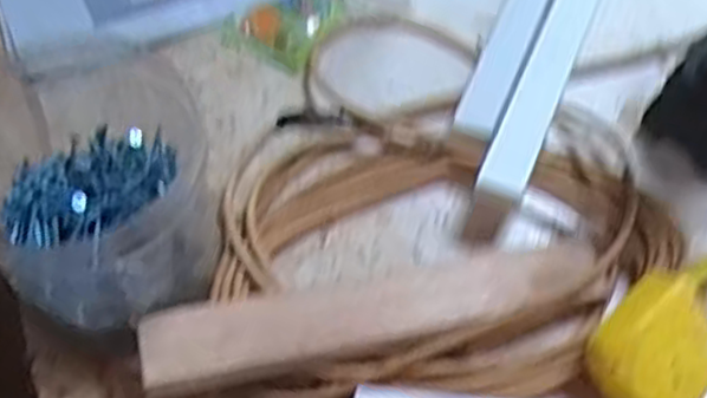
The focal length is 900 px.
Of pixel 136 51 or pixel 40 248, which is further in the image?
pixel 136 51

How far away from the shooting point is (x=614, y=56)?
0.697 meters

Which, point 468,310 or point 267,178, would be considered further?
point 267,178

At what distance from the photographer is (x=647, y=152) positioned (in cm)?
65.3

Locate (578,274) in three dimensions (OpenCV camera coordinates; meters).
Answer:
(0.145, 0.049, 0.580)

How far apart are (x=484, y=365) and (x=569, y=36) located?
0.873 feet

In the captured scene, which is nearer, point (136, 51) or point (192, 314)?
point (192, 314)

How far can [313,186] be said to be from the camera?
646 millimetres

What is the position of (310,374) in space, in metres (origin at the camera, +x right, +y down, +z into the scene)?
(-0.026, 0.106, 0.541)

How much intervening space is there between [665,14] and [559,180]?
213 millimetres

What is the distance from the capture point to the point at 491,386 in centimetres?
55.6

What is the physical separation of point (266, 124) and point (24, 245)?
200 mm

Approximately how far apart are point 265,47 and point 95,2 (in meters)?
0.150

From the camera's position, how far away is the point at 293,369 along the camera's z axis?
1.764 feet

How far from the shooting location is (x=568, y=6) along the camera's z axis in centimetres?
69.0

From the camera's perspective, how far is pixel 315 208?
0.637 meters

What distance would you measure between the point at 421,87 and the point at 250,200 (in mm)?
158

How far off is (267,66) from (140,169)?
15.5 cm

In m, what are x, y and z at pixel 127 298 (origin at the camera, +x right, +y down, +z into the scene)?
(-0.135, 0.059, 0.539)

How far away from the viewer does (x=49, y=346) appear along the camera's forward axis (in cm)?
58.0

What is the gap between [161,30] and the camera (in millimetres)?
720
